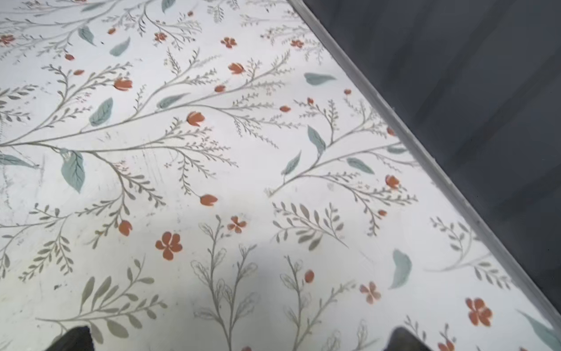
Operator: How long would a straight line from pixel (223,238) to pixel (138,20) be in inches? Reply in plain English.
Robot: The actual distance between pixel (223,238) and pixel (138,20) is close to 9.8 inches.
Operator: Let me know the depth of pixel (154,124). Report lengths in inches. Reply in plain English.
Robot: In this image, the depth of pixel (154,124) is roughly 9.2 inches.
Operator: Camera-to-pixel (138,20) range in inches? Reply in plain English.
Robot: The estimated depth of pixel (138,20) from the camera is 11.9 inches.
